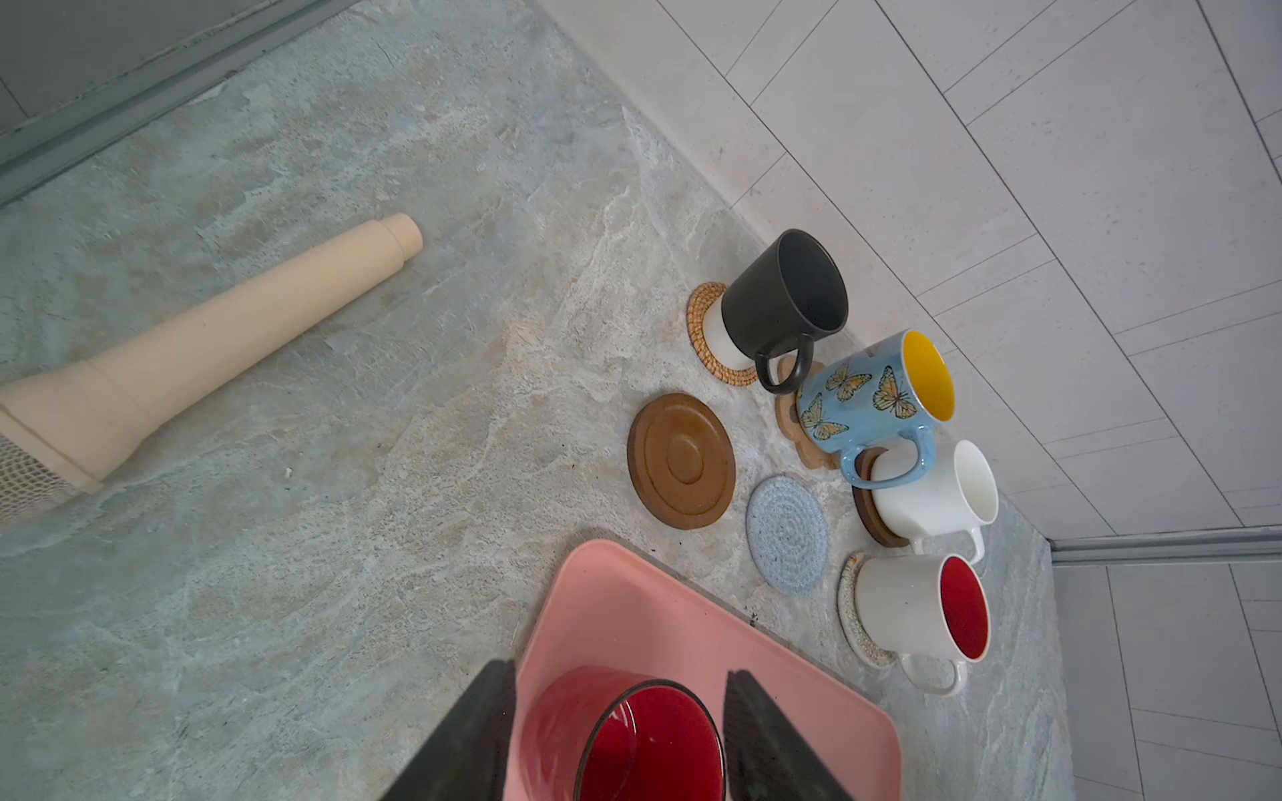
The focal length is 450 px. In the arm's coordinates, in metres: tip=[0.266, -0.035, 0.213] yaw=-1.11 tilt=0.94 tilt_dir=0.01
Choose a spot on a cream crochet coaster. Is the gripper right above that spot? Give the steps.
Cream crochet coaster: pixel (850, 609)
Where the gripper would land: (430, 634)
Error right in the picture ≈ 0.389 m
Error up in the picture ≈ 0.006 m
Picture right, in the arm's axes = (cos(yaw), sin(yaw)) = (cos(-1.11), sin(-1.11)) = (0.445, -0.896)
Picture up, in the arm's axes = (-sin(yaw), cos(yaw)) = (0.896, 0.445)
Move = error right × picture right + error up × picture up = 0.389 × (0.445, -0.896) + 0.006 × (0.896, 0.445) = (0.178, -0.346) m
New position = tip + move = (0.266, -0.035) + (0.178, -0.346) = (0.444, -0.381) m
Distance to move = √(0.178² + (-0.346)²) = 0.389 m
Lined up (within 0.02 m)? 0.389 ≥ 0.02, so no
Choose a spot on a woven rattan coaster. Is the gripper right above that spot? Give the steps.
Woven rattan coaster: pixel (698, 309)
Where the gripper would land: (430, 634)
Error right in the picture ≈ 0.214 m
Error up in the picture ≈ 0.270 m
Picture right, in the arm's axes = (cos(yaw), sin(yaw)) = (cos(-1.11), sin(-1.11)) = (0.445, -0.896)
Picture up, in the arm's axes = (-sin(yaw), cos(yaw)) = (0.896, 0.445)
Move = error right × picture right + error up × picture up = 0.214 × (0.445, -0.896) + 0.270 × (0.896, 0.445) = (0.337, -0.072) m
New position = tip + move = (0.266, -0.035) + (0.337, -0.072) = (0.603, -0.107) m
Distance to move = √(0.337² + (-0.072)²) = 0.345 m
Lined up (within 0.02 m)? 0.345 ≥ 0.02, so no
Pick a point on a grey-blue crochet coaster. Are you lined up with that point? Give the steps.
Grey-blue crochet coaster: pixel (786, 535)
Where the gripper would land: (430, 634)
Error right in the picture ≈ 0.308 m
Error up in the picture ≈ 0.069 m
Picture right, in the arm's axes = (cos(yaw), sin(yaw)) = (cos(-1.11), sin(-1.11)) = (0.445, -0.896)
Picture up, in the arm's axes = (-sin(yaw), cos(yaw)) = (0.896, 0.445)
Move = error right × picture right + error up × picture up = 0.308 × (0.445, -0.896) + 0.069 × (0.896, 0.445) = (0.199, -0.245) m
New position = tip + move = (0.266, -0.035) + (0.199, -0.245) = (0.465, -0.280) m
Distance to move = √(0.199² + (-0.245)²) = 0.316 m
Lined up (within 0.02 m)? 0.316 ≥ 0.02, so no
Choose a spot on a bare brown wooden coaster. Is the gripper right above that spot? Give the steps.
Bare brown wooden coaster: pixel (680, 461)
Where the gripper would land: (430, 634)
Error right in the picture ≈ 0.184 m
Error up in the picture ≈ 0.119 m
Picture right, in the arm's axes = (cos(yaw), sin(yaw)) = (cos(-1.11), sin(-1.11)) = (0.445, -0.896)
Picture up, in the arm's axes = (-sin(yaw), cos(yaw)) = (0.896, 0.445)
Move = error right × picture right + error up × picture up = 0.184 × (0.445, -0.896) + 0.119 × (0.896, 0.445) = (0.189, -0.112) m
New position = tip + move = (0.266, -0.035) + (0.189, -0.112) = (0.455, -0.147) m
Distance to move = √(0.189² + (-0.112)²) = 0.220 m
Lined up (within 0.02 m)? 0.220 ≥ 0.02, so no
